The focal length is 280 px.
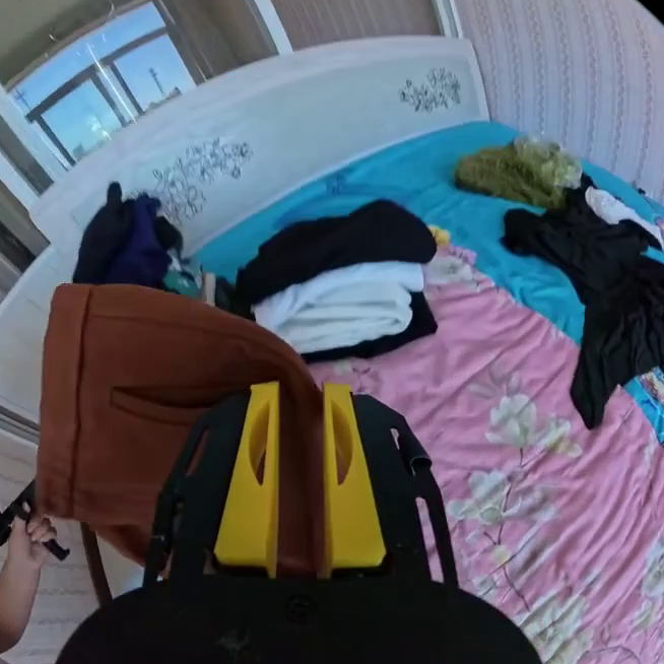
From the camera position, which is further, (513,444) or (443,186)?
(443,186)

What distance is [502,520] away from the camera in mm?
355

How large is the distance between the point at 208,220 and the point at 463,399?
1.026 metres

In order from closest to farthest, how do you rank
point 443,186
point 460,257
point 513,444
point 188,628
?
point 188,628 < point 513,444 < point 460,257 < point 443,186

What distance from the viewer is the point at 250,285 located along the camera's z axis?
0.511 m

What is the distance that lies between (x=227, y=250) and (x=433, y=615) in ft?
3.550

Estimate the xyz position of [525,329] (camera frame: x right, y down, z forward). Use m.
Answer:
(0.421, -0.022, 0.549)

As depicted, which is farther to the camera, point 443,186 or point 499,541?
point 443,186

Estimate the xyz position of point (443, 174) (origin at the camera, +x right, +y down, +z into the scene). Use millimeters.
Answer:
(430, -616, 988)

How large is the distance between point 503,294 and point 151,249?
0.754 meters

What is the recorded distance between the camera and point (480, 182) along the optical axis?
86.5 centimetres

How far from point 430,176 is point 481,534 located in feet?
3.691

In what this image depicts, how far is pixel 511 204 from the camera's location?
0.815 m

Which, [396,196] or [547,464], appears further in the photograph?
[396,196]

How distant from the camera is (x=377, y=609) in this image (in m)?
0.036

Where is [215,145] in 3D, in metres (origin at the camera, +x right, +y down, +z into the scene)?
(-0.383, -0.676, 0.855)

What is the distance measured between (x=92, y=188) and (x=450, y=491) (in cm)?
129.8

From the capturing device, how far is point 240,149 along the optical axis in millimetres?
906

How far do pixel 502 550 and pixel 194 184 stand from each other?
1.297 m

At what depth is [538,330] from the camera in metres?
0.539

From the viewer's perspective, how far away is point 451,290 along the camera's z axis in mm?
642

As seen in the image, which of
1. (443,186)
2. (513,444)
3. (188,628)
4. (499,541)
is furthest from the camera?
(443,186)

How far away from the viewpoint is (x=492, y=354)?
52.9cm
